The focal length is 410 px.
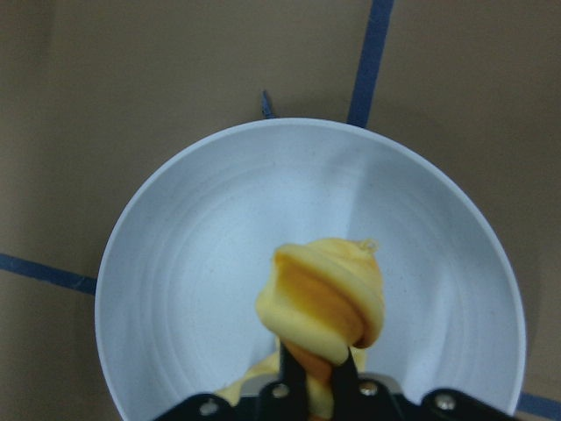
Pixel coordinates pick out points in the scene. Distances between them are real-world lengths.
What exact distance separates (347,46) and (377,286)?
0.379 feet

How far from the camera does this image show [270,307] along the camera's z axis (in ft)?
0.444

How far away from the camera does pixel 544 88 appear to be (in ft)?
0.592

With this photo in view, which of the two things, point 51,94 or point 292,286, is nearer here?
point 292,286

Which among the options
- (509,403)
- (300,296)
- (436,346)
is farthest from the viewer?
(436,346)

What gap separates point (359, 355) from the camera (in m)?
0.176

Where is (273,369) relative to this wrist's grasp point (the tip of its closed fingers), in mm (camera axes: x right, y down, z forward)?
(-16, 10, 15)

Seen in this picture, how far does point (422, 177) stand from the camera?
7.54 inches

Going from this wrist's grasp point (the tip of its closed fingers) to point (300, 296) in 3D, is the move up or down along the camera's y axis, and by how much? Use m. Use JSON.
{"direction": "up", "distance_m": 0.029}

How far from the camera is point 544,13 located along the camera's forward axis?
0.583ft

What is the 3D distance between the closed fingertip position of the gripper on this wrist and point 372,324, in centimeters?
3.3

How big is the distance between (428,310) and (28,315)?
228mm

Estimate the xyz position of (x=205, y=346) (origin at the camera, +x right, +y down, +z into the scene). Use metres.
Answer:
(-0.042, 0.073, 0.223)

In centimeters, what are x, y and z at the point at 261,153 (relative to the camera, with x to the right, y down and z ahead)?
(-1.0, -2.9, 19.8)

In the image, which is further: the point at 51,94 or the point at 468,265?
the point at 51,94

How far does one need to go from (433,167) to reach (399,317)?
0.245 feet

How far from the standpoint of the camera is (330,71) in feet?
0.650

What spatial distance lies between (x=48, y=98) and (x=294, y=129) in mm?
146

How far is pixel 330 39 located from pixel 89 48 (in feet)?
0.432

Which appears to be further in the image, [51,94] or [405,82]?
[51,94]

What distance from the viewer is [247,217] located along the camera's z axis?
8.30 inches

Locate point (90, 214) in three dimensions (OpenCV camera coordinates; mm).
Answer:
(-108, 1, 230)

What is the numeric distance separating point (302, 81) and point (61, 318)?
7.62 inches

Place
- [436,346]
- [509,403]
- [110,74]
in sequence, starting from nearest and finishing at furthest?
[509,403], [436,346], [110,74]

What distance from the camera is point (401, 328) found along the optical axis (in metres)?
0.201

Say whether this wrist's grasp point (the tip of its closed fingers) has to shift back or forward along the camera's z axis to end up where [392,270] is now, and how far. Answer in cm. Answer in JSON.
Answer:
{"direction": "forward", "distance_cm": 3.9}

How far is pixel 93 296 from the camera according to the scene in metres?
0.235
